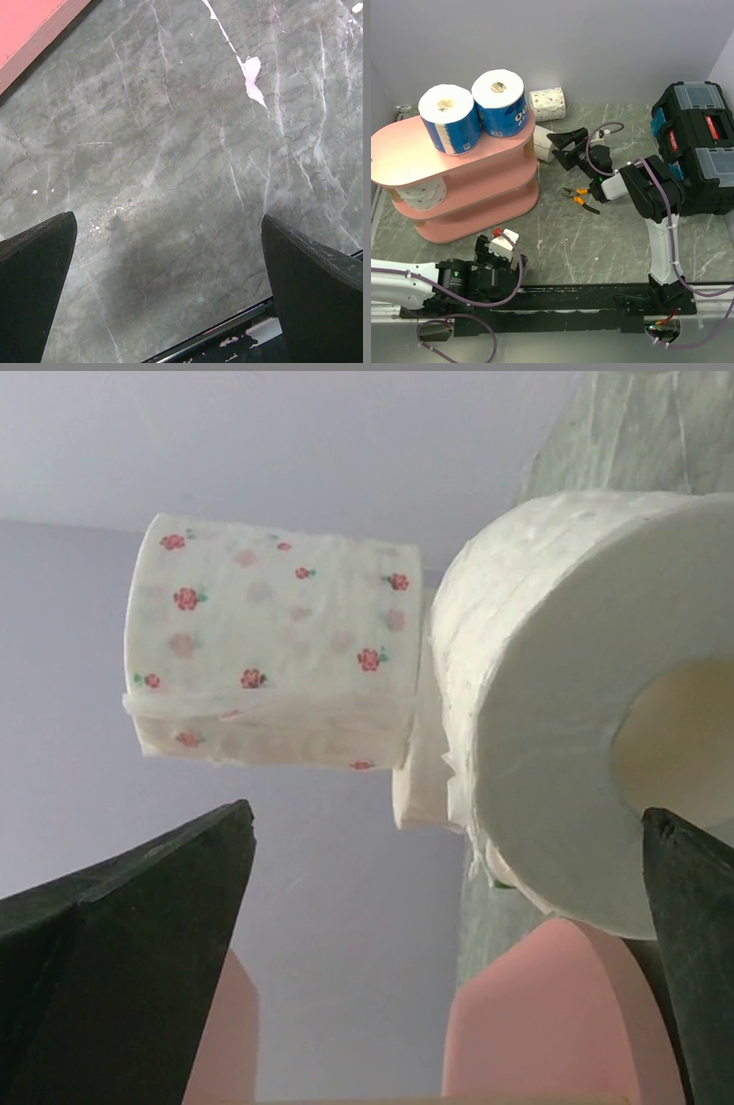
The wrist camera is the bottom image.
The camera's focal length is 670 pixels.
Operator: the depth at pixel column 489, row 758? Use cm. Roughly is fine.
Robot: Maybe 13 cm.
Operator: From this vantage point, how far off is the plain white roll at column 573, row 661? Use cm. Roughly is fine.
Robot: Around 12 cm.
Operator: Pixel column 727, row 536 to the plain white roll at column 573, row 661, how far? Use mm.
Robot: 37 mm
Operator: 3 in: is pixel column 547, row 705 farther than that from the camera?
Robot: yep
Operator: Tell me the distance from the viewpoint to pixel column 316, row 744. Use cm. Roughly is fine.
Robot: Roughly 29 cm.
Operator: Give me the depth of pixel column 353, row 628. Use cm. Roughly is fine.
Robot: Close to 27 cm.
